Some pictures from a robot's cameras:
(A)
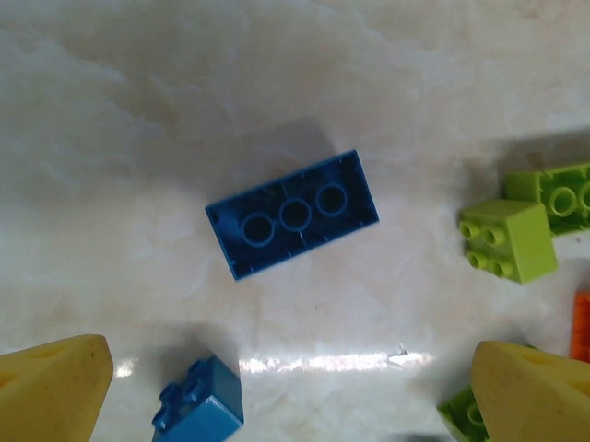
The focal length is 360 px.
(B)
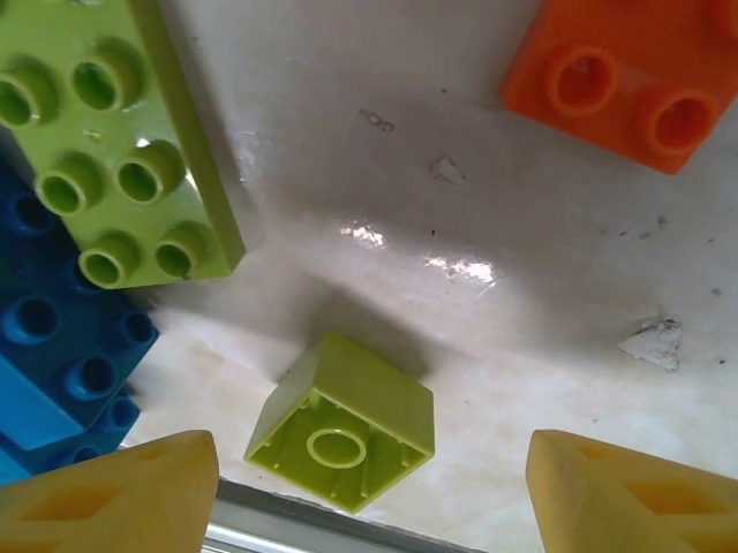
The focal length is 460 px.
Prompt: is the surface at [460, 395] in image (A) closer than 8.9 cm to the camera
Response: No

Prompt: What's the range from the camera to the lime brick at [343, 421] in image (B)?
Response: 9.9 cm

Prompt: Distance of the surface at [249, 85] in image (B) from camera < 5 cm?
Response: No

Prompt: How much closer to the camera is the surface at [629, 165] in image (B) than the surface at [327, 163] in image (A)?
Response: 6.4 cm

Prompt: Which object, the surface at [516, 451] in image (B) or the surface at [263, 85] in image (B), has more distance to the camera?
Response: The surface at [516, 451] in image (B)

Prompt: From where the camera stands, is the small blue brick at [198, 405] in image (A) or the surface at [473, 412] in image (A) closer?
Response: The small blue brick at [198, 405] in image (A)

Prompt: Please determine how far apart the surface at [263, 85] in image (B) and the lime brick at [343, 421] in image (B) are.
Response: 7.0 cm

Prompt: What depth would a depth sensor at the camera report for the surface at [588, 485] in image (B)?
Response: 6.9 cm

